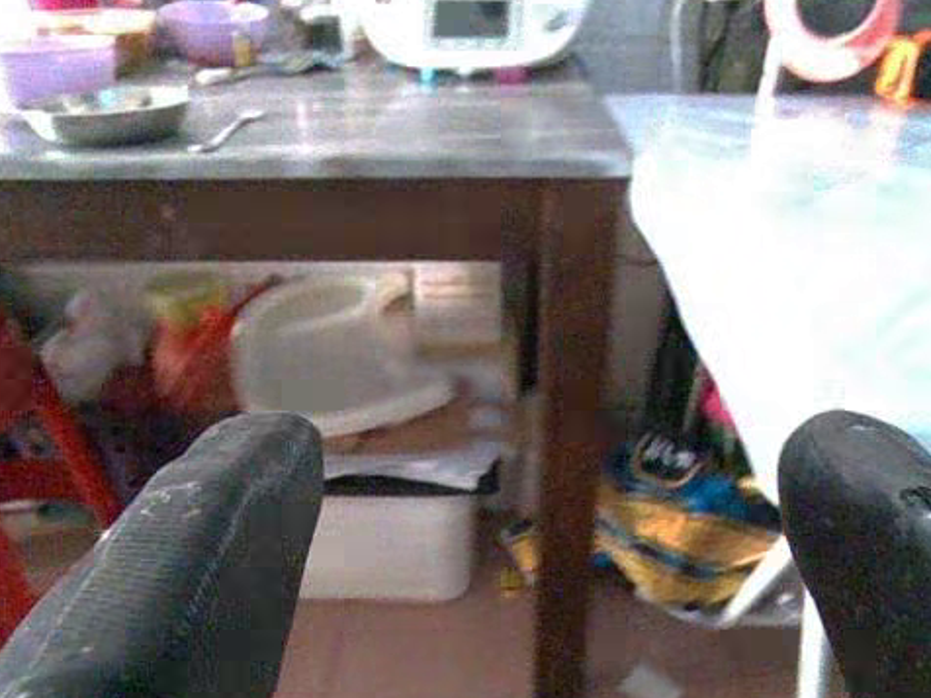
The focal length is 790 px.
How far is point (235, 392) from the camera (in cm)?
125.3
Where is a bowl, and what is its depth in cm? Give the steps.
Location: (202, 28)
Edges: (169, 33), (265, 33)
Apparent span = 265 - 169 = 96 px
True span ≈ 12.0 cm
Distance from the camera = focal length * true span / apparent span = 790 * 12.0 / 96 = 98.8 cm
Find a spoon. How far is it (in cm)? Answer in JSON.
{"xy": [220, 137], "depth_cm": 67.2}
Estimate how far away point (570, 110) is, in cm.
77.1
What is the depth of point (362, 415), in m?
1.070
